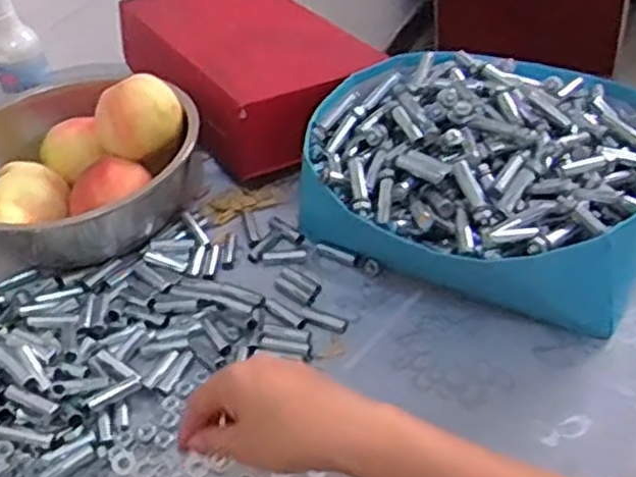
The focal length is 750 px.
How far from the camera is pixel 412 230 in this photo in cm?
56.6

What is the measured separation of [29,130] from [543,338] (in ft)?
1.662

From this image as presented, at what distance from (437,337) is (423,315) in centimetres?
2.6

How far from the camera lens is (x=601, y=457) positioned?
505mm

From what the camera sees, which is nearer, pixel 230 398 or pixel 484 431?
pixel 230 398

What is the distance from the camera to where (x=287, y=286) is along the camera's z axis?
63.8cm

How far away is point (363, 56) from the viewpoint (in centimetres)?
75.3

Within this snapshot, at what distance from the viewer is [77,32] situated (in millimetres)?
1113

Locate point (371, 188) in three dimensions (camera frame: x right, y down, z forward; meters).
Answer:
(0.043, -0.040, 0.599)

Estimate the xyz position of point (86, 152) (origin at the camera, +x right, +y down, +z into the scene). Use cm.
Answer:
(-21.9, -8.2, 71.2)

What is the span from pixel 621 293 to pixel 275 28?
420mm

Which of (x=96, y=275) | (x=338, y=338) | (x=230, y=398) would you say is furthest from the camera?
(x=96, y=275)

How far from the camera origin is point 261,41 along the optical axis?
2.435ft

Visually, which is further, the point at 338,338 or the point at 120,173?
the point at 120,173

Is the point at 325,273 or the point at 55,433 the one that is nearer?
the point at 55,433

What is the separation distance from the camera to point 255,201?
73.2cm

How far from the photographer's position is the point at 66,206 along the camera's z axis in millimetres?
694

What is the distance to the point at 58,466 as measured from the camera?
1.748ft

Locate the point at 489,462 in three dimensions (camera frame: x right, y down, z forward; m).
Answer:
(0.092, 0.120, 0.405)

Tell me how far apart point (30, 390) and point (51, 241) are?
0.472ft

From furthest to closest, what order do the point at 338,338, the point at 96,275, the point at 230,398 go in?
1. the point at 96,275
2. the point at 338,338
3. the point at 230,398

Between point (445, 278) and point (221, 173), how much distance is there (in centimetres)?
29.1

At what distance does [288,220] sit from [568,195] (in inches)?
10.33
